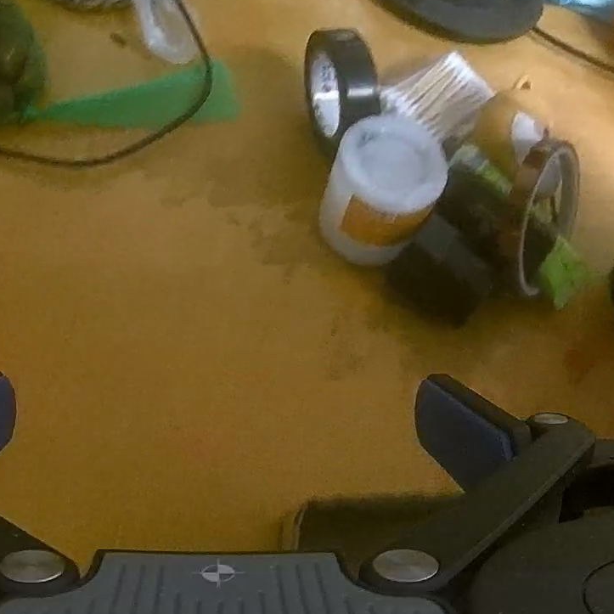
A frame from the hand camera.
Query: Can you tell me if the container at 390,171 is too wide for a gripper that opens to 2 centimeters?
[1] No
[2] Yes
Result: 2
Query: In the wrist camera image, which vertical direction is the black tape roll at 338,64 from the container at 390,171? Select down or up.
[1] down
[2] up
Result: 2
